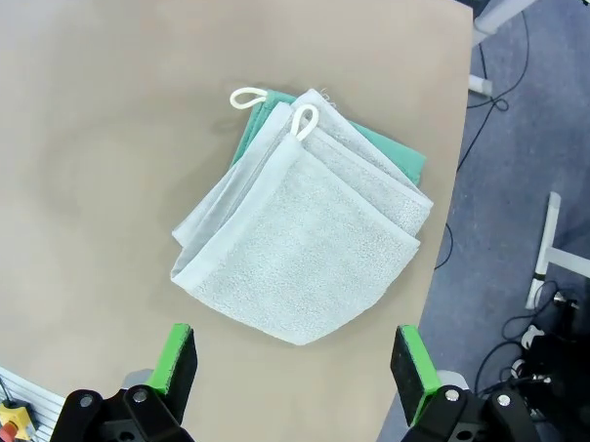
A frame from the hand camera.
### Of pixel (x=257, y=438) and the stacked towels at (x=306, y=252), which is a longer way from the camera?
Pixel (x=257, y=438) lies farther out.

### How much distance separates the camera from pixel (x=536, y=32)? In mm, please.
Its depth is about 1152 millimeters.

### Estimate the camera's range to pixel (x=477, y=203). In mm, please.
I'd estimate 1244 millimeters.

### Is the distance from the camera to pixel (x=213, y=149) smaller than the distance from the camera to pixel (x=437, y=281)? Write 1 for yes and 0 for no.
1

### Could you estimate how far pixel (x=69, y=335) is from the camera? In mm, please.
I'd say 374 millimeters.

